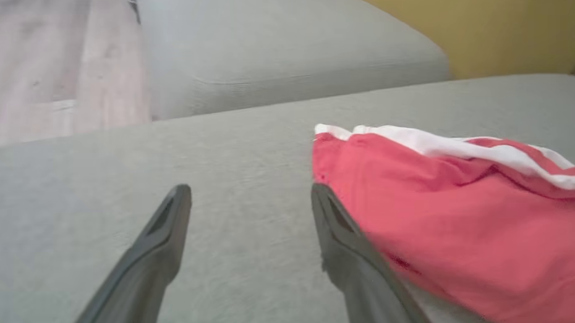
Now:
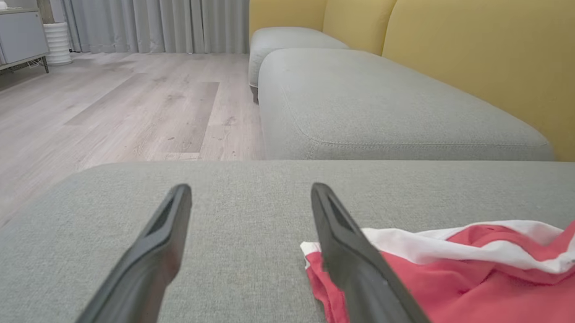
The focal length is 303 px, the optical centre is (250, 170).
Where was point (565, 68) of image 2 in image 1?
out of view
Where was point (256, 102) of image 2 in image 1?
[139, 23]
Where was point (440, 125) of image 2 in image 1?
[340, 46]
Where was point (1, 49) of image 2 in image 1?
out of view
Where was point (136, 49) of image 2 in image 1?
out of view
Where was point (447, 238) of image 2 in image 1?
hidden
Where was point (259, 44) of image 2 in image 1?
out of view
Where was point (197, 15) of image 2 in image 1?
out of view
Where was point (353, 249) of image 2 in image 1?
on the gripper
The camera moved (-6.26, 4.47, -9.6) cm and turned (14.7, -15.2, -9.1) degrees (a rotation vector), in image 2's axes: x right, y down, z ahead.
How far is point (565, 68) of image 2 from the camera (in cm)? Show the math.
In image 1: out of view, so can't triangulate
Estimated depth ≈ 61.5 cm
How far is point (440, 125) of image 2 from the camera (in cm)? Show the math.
In image 1: (340, 46)
Lens distortion: small
With the camera's turn undone = (340, 46) rotated by (-14.7, 15.2, 9.1) degrees = (442, 143)
Parallax in y = 143 - 125 = 18 px
Pixels from centre = 143 - 170 = -27 px
Depth = (focal length * move down - pixels from centre * move ahead) / parallax = (303 * 4.47 - (-27) * (-9.6)) / 18 = (1354.41 - 259.2) / 18 = 1095.21 / 18 = 60.8 cm
